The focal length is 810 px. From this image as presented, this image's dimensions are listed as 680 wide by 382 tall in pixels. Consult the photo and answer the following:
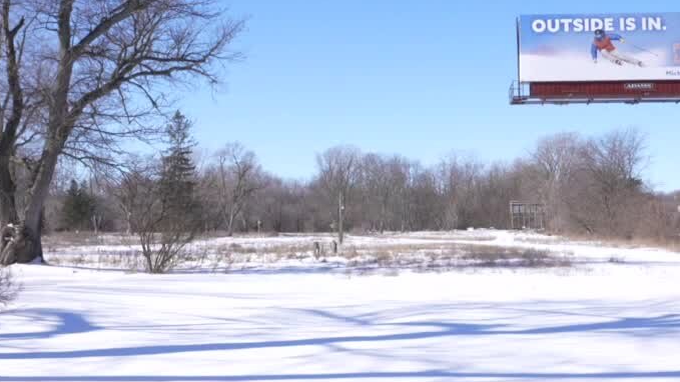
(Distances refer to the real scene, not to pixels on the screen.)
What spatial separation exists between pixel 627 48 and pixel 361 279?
2422cm

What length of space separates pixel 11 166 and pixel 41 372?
17833mm

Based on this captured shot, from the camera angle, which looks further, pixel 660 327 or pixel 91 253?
pixel 91 253

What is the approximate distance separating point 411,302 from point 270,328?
146 inches

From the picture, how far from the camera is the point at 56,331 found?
31.3ft

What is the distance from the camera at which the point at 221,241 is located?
54.4 meters

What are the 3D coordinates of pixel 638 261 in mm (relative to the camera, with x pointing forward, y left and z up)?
(26695, -9987, -2361)

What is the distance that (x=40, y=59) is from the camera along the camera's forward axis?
2273 cm

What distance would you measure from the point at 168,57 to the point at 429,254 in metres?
14.8

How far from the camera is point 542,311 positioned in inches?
464

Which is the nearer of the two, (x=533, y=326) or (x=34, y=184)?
(x=533, y=326)

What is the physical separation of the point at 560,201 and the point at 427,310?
61.7 meters

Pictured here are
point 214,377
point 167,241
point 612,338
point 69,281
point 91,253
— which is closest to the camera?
point 214,377

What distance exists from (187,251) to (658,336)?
18.2m

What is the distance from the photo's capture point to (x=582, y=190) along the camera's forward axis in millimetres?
65179

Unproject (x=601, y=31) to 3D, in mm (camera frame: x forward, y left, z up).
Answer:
(37084, -12184, 7436)

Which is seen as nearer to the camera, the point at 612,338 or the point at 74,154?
the point at 612,338

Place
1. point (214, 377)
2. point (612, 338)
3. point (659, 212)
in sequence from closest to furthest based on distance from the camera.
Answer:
point (214, 377)
point (612, 338)
point (659, 212)

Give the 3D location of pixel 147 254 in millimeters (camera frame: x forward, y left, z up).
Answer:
(20948, 4950, -1640)

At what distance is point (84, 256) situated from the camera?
30795 mm

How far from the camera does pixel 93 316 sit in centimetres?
1091

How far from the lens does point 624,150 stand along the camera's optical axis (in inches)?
2731

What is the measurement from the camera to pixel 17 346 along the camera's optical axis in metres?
8.51
